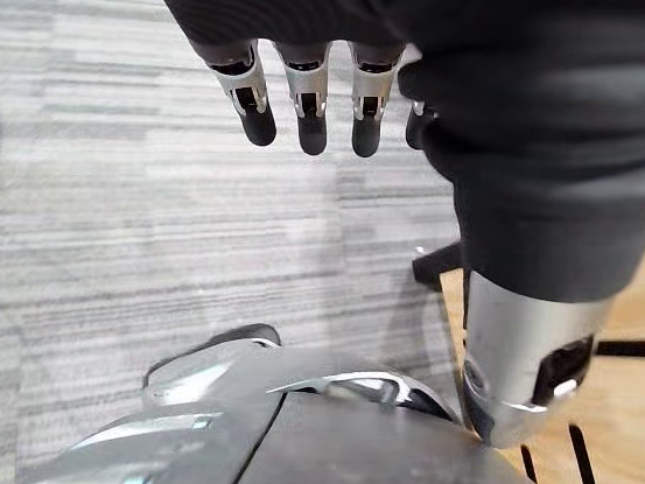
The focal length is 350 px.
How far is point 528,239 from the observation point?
0.200 ft

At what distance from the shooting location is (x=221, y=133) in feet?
2.17

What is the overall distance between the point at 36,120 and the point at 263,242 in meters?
0.42

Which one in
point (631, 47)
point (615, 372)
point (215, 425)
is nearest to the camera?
point (631, 47)

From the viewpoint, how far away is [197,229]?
612 mm

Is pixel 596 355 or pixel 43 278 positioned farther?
pixel 43 278

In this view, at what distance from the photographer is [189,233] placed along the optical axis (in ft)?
1.99

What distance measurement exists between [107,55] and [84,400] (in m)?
0.58

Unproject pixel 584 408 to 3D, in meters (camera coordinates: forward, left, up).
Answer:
(0.337, -0.264, -0.168)

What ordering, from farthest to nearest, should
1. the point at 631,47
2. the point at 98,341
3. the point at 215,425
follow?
the point at 98,341, the point at 215,425, the point at 631,47

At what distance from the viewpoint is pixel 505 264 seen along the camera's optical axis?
67 millimetres

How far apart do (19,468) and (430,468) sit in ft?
2.04

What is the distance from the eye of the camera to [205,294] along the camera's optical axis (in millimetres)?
588

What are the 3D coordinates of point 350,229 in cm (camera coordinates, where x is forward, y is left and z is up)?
(66.1, -5.4, 2.4)

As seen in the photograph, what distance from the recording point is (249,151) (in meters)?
0.66

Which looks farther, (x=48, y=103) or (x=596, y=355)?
(x=48, y=103)

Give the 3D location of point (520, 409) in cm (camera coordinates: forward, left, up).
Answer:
(8.8, -5.2, -4.4)

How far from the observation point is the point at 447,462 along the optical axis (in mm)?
117

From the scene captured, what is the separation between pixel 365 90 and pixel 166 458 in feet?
0.54

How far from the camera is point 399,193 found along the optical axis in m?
0.70

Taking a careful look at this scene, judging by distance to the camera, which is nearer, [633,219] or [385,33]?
[633,219]

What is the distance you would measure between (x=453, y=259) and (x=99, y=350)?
553 mm

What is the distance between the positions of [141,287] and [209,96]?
0.36 m
